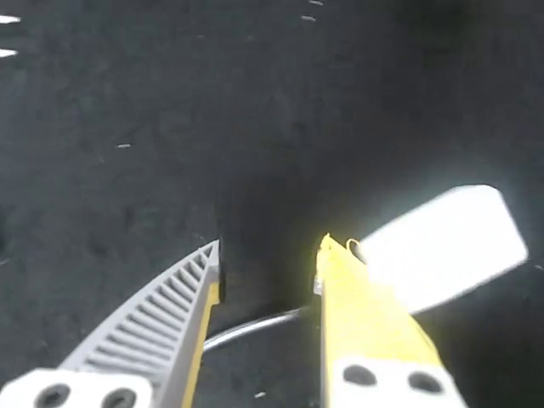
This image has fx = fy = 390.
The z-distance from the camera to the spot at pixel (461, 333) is 14.8 centimeters.
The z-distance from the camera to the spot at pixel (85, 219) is 14.8 centimeters.
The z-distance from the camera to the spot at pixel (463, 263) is 13.3 centimeters.
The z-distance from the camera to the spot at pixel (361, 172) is 15.2 centimeters.
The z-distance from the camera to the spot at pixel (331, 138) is 15.3 centimeters.
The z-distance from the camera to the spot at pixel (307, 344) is 14.7 centimeters.
